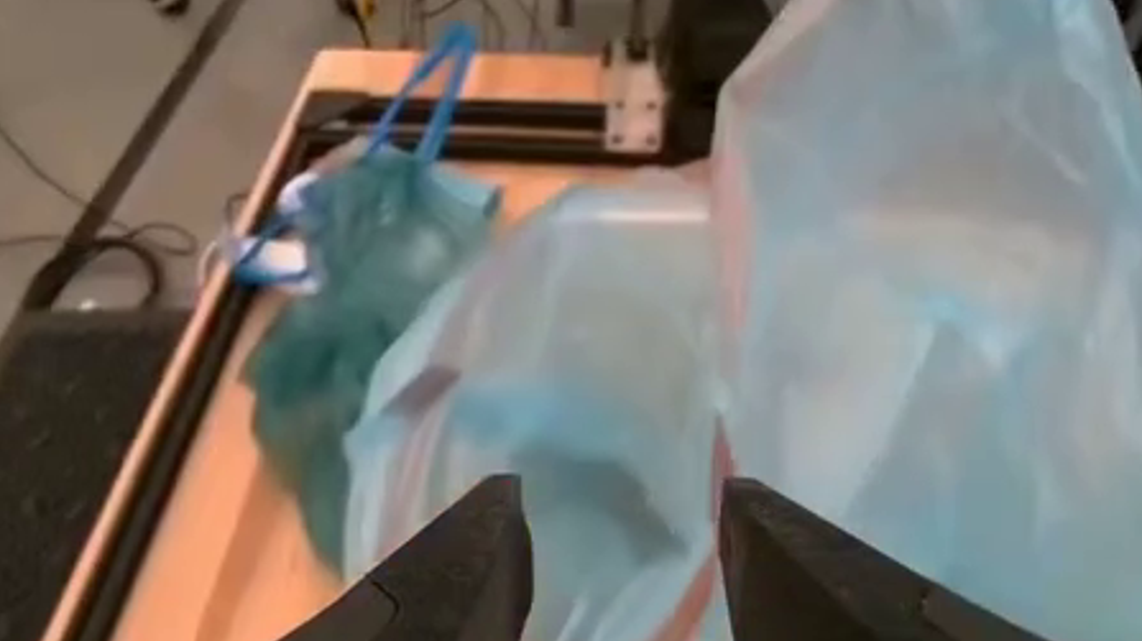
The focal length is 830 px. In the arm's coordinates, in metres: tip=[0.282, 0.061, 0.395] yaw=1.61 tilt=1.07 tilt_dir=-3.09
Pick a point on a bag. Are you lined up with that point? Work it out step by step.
Bag: pixel (394, 215)
Going straight down, the gripper lands: below the picture
Error right in the picture ≈ -0.108 m
Error up in the picture ≈ 0.317 m
Picture right, in the arm's axes = (cos(yaw), sin(yaw)) = (cos(1.61), sin(1.61)) = (-0.039, 0.999)
Picture up, in the arm's axes = (-sin(yaw), cos(yaw)) = (-0.999, -0.039)
Move = error right · picture right + error up · picture up = -0.108 · (-0.039, 0.999) + 0.317 · (-0.999, -0.039) = (-0.312, -0.120) m
Target = tip + move = (0.282, 0.061) + (-0.312, -0.120) = (-0.030, -0.059) m
Distance to move = √((-0.312)² + (-0.120)²) = 0.334 m
Lined up (within 0.02 m)? 0.334 ≥ 0.02, so no
